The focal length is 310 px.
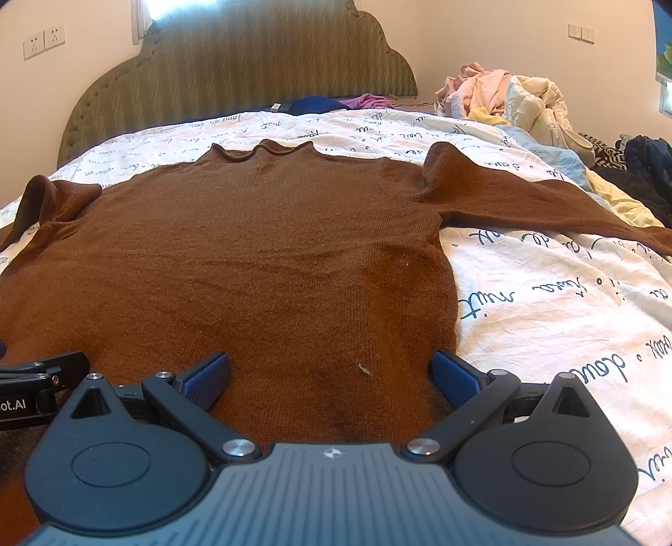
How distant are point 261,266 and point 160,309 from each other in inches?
2.69

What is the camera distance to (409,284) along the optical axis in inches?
6.66

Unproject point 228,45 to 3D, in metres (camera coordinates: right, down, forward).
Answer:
(-0.417, -0.947, 0.940)

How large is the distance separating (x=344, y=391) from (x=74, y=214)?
1.224 feet

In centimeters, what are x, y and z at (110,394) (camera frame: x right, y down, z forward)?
(-6.2, 3.1, 6.8)

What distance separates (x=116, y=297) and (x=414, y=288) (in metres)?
0.186

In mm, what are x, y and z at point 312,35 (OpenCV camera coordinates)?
(-98, -1184, 1158)

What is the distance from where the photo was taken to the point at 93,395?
0.223ft

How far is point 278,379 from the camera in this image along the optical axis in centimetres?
13.0

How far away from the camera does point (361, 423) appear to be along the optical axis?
0.367ft

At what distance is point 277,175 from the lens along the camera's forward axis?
332 mm

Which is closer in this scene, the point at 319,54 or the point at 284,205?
the point at 284,205

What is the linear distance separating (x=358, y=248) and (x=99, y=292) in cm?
18.1

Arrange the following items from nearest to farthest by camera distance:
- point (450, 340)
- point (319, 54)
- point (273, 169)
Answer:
point (450, 340), point (273, 169), point (319, 54)

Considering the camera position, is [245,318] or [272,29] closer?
[245,318]

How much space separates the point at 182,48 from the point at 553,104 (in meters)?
1.234

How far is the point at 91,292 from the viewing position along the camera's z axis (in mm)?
174

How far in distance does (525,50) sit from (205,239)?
2093 mm

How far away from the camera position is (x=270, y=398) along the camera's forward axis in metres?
0.122

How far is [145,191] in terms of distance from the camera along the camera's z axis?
1.063 feet

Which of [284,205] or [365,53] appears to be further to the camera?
[365,53]

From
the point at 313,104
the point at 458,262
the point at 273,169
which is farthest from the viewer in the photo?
the point at 313,104

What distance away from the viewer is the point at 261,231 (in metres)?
0.231
